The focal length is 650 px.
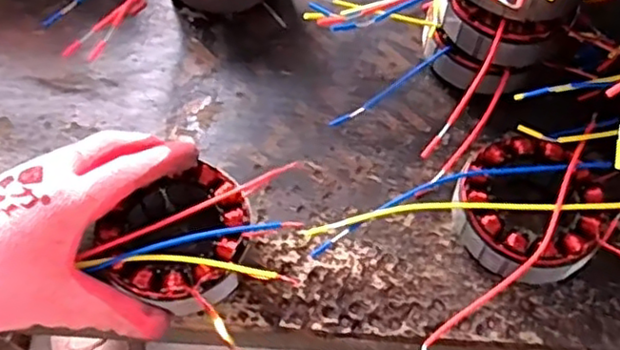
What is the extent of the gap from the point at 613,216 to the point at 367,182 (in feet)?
0.494

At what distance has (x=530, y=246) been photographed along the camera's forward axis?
0.364 metres

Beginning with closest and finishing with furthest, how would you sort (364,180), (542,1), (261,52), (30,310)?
(30,310), (542,1), (364,180), (261,52)

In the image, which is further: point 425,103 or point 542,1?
point 425,103

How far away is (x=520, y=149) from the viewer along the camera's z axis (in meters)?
0.396

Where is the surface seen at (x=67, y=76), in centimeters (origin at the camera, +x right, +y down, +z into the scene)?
(-17.1, -6.9, 46.1)

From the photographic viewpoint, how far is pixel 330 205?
417mm

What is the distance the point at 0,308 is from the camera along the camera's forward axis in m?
0.316

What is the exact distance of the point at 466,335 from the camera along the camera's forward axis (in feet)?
1.225

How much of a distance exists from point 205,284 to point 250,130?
0.414 ft

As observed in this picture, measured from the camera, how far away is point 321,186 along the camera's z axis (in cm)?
42.2

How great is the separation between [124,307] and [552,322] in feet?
0.788

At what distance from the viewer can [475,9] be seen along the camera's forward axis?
39.8 centimetres

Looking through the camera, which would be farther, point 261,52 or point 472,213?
point 261,52

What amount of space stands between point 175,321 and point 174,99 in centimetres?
15.7

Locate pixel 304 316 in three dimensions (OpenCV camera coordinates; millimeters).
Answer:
(-3, 82, 381)

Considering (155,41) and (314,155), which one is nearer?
(314,155)

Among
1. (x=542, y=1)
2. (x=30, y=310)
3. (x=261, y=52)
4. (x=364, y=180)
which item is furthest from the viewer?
(x=261, y=52)

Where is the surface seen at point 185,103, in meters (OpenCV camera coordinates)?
(-0.086, -0.049, 0.449)

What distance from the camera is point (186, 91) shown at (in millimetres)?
456

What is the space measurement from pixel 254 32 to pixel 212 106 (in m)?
0.071

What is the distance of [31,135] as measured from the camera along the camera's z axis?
17.19 inches

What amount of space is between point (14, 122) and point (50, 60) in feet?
0.180
